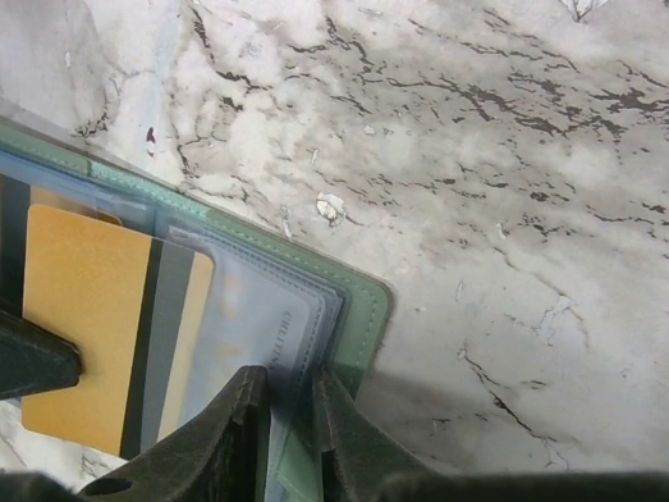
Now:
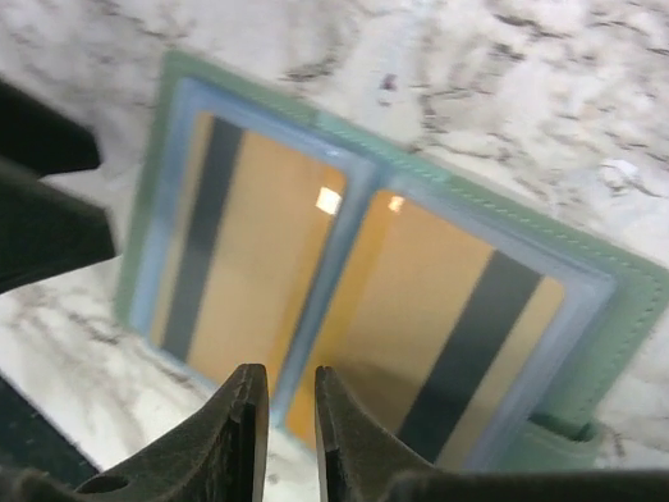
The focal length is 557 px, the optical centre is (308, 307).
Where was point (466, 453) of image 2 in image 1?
hidden
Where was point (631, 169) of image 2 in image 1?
[338, 202]
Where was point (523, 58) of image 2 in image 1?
[243, 108]
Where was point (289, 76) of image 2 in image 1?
[78, 132]
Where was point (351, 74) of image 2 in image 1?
[122, 129]
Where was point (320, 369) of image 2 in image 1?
moved
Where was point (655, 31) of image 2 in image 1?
[333, 81]
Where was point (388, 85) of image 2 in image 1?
[150, 137]
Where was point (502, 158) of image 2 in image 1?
[244, 197]
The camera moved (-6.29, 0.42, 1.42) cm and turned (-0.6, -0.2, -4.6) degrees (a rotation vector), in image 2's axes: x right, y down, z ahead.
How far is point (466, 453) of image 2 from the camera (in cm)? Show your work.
Same point in image 1: hidden, so can't triangulate
Estimated depth ≈ 15.0 cm
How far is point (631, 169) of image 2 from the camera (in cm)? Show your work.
Same point in image 1: (338, 202)
Lens distortion: small
With the camera's turn undone = (338, 202) rotated by (0.6, 0.2, 4.6) degrees = (349, 199)
Parallax in x = 349 - 631 = -282 px
Pixels from centre = 349 - 308 = 41 px
Depth = (focal length · move right - pixels from centre · move ahead) / parallax = (557 · (-6.29) - 41 · 1.42) / (-282) = (-3503.53 - 58.22) / (-282) = -3561.75 / (-282) = 12.6 cm
